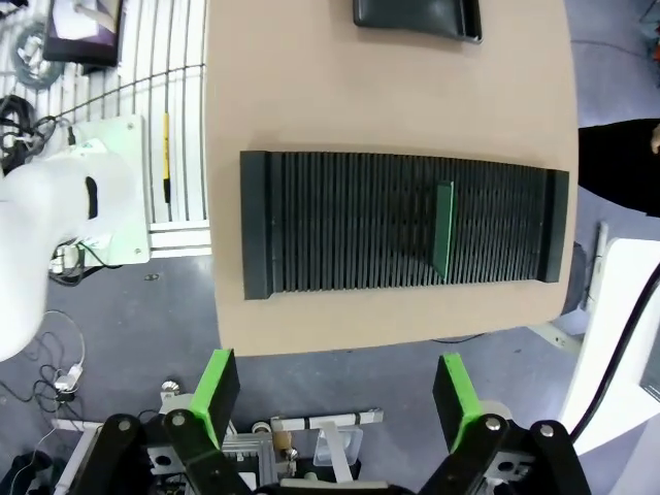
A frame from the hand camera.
The distance between the lens and the long black ribbed rack is 0.46 meters.
The span of the long black ribbed rack from edge to edge is 0.17 meters.
